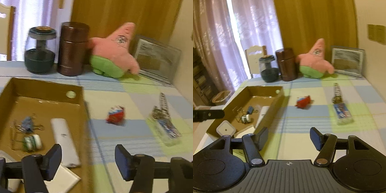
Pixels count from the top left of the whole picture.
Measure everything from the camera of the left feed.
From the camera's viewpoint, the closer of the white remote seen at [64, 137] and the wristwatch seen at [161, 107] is the white remote.
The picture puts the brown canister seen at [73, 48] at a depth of 0.598 metres.
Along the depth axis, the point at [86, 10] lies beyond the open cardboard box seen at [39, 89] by 0.137 metres.
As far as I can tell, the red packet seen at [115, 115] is 0.461 metres from the camera.
